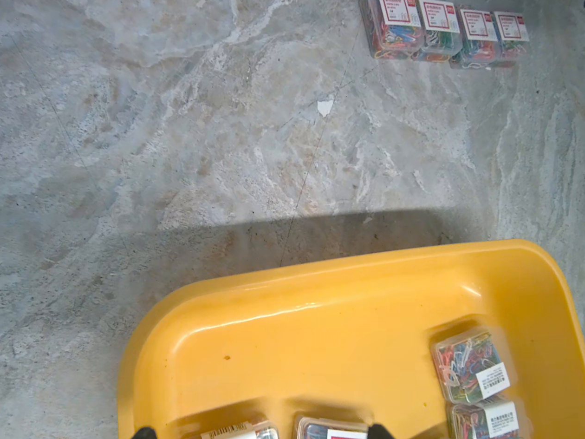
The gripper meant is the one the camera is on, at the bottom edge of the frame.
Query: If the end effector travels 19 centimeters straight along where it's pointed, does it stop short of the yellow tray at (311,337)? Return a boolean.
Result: false
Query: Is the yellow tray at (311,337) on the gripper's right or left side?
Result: right
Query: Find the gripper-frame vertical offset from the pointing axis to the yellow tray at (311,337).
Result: down by 8.0 centimeters
